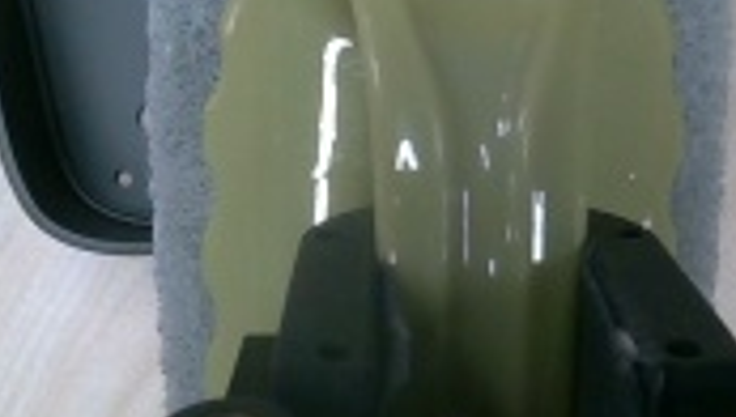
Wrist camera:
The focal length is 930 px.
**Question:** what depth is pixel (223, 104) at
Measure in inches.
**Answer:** 4.6

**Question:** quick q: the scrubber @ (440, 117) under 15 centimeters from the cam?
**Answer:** Yep.

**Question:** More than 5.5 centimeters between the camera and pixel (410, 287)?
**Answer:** Yep.

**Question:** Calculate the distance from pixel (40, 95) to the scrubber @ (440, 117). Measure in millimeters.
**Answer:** 168

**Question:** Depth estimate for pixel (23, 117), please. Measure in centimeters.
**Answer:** 21.4

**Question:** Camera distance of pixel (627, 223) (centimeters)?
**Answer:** 9.9

